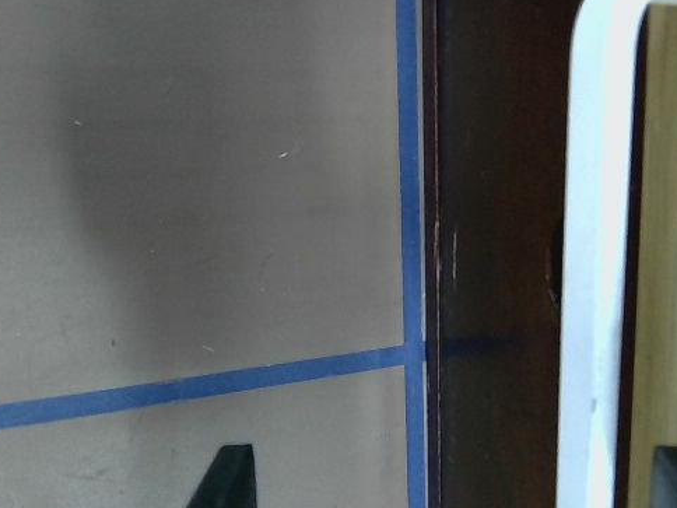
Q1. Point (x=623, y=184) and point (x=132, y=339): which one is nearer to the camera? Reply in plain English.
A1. I'd say point (x=623, y=184).

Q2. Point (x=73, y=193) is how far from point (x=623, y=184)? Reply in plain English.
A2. My estimate is 21.0 cm.

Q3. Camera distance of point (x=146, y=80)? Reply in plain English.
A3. That's 26.8 cm.

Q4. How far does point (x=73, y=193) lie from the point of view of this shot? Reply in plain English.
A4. Approximately 26.8 cm.

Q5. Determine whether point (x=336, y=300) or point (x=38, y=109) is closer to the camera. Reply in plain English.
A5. Looks like point (x=38, y=109).

